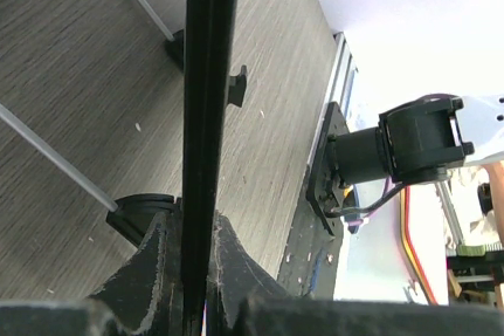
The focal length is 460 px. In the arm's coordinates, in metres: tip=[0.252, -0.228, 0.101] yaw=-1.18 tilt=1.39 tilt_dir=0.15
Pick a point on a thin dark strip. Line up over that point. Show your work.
Thin dark strip: pixel (213, 60)
Where the gripper would land: (30, 257)
Offset right in the image: about -0.070 m (as if seen from straight overhead; perspective puts the point's pixel right of the landing spot)
Offset up in the image: about -0.002 m
Image right, in the arm's axes = (cos(yaw), sin(yaw)) = (cos(-1.18), sin(-1.18)) = (0.381, -0.925)
Image up, in the arm's axes = (-sin(yaw), cos(yaw)) = (0.925, 0.381)
Move = offset right * image right + offset up * image up = -0.070 * (0.381, -0.925) + (-0.002) * (0.925, 0.381) = (-0.029, 0.064) m
New position = tip + move = (0.252, -0.228) + (-0.029, 0.064) = (0.223, -0.164) m
Distance to move = sqrt((-0.029)^2 + 0.064^2) = 0.070 m
Lined up already (within 0.02 m)? 0.070 >= 0.02, so no
